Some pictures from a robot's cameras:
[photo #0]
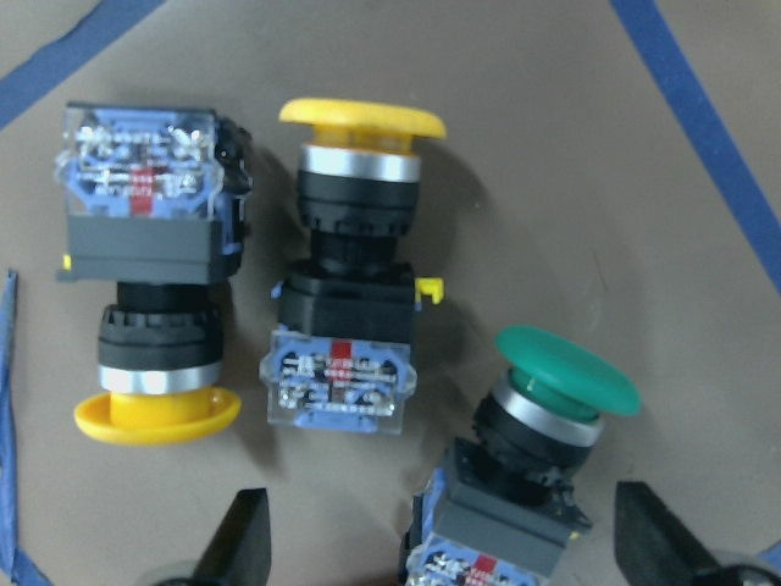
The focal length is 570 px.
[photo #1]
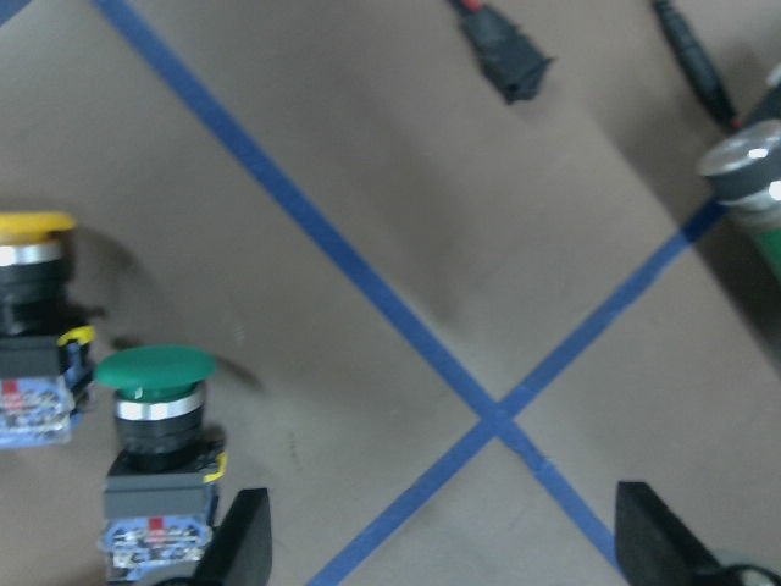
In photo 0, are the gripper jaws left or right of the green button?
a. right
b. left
b
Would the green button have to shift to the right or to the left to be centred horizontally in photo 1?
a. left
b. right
b
